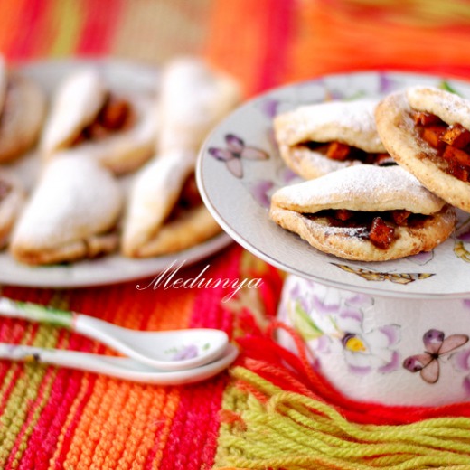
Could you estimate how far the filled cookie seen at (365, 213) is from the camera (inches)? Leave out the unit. 15.9
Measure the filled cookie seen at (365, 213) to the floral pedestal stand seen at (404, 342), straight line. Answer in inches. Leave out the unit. 2.0
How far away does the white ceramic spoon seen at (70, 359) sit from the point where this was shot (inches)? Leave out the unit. 17.6
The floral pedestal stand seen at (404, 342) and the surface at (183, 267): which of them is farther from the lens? surface at (183, 267)
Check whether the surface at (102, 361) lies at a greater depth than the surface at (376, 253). yes
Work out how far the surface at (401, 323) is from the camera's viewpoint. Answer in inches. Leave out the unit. 15.9
